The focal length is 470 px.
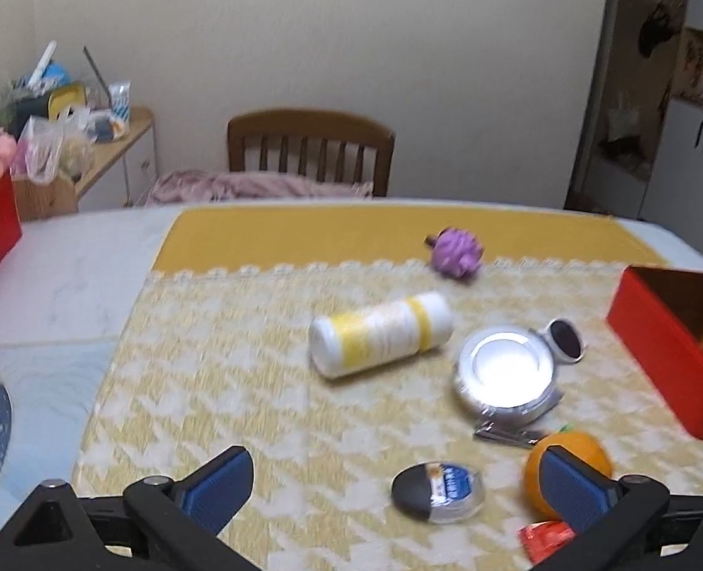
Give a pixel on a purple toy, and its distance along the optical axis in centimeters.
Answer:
[456,252], 46.9 centimeters

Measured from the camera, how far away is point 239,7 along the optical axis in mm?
1044

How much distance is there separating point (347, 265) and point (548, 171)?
1.183 m

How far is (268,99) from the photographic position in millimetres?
1187

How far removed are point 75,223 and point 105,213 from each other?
0.048m

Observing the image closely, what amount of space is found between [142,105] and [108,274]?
852 millimetres

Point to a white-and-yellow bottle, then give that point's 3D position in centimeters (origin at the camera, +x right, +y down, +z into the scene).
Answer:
(379, 334), at (2.0, 3.5, 34.0)

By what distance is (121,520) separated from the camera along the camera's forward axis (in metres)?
0.080

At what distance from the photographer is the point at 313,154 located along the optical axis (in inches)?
48.37

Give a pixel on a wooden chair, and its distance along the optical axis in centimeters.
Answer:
[313, 123], 116.3 centimeters

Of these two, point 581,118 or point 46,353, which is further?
point 581,118

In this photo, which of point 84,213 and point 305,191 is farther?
point 305,191

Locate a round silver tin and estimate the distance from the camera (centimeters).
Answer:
(502, 370), 31.4 centimeters

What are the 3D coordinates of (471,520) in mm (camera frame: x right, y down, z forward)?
(69, 137, 245)

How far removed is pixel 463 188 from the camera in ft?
4.626

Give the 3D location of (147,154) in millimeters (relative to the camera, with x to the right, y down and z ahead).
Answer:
(-514, -337, 1081)

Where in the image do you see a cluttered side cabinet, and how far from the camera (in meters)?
(106, 139), 0.926 meters

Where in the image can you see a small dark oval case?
(439,489)

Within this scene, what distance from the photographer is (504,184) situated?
56.11 inches

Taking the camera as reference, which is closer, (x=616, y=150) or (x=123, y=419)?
(x=123, y=419)

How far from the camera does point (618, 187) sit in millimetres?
2709

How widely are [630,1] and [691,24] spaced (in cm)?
71.8

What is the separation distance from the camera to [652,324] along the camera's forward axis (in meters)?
0.360
